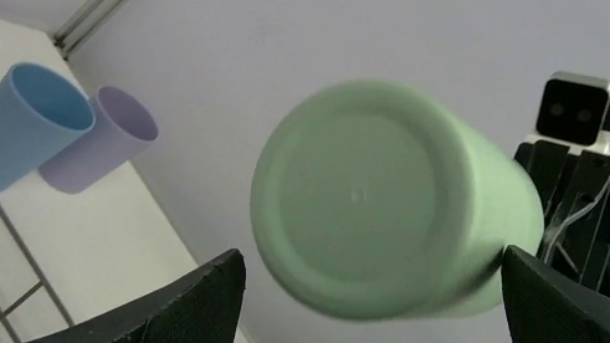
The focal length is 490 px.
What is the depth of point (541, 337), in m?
0.110
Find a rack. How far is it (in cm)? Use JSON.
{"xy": [20, 241], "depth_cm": 40.0}
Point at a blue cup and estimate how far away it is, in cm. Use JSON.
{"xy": [11, 150], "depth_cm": 47.4}
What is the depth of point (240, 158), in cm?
78.6
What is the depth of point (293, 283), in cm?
12.4
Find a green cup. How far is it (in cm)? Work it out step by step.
Location: (386, 208)
Edge pixels: (323, 312), (454, 116)
Size in pixels = sqrt((454 - 323)^2 + (312 - 116)^2) = 236 px
Real size: about 5.8 cm
Distance = focal length * real size / size in pixels = 490 * 5.8 / 236 = 12.0 cm
